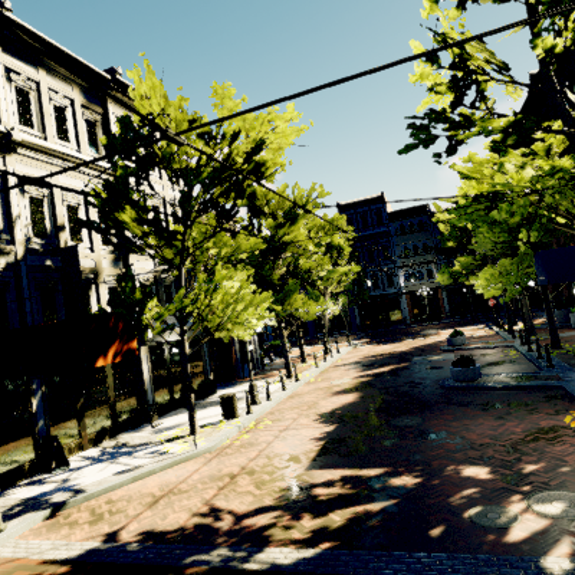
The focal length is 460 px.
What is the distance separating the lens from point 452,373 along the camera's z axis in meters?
17.0

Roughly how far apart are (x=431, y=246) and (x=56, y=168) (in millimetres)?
38200

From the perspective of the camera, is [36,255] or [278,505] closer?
[278,505]

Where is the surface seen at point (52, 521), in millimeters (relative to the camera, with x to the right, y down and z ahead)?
(-5128, 5073, 9890)

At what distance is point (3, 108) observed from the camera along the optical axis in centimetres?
1393

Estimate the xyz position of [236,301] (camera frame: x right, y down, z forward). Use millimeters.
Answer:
(-1816, 468, 16027)

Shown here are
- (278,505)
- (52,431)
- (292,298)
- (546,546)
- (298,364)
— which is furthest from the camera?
(298,364)

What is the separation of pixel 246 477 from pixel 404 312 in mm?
41543

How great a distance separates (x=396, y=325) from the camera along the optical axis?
162 ft

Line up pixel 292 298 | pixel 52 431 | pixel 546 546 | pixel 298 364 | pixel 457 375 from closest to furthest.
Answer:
pixel 546 546 → pixel 52 431 → pixel 457 375 → pixel 292 298 → pixel 298 364

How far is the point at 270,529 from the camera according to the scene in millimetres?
8109

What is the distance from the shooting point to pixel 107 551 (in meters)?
8.13

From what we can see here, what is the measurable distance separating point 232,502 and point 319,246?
21550mm

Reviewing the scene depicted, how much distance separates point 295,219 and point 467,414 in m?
12.9

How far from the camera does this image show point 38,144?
14745 mm

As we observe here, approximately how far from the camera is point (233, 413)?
16380 millimetres

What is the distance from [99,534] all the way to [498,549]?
7071 millimetres

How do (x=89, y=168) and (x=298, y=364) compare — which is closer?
(x=89, y=168)

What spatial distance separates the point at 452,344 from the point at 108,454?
63.3ft

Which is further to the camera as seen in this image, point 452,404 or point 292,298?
point 292,298

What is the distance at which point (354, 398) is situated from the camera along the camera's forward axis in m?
17.5

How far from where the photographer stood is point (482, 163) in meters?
13.7

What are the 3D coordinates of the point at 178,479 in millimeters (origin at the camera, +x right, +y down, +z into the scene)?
(-2715, 4752, 11395)
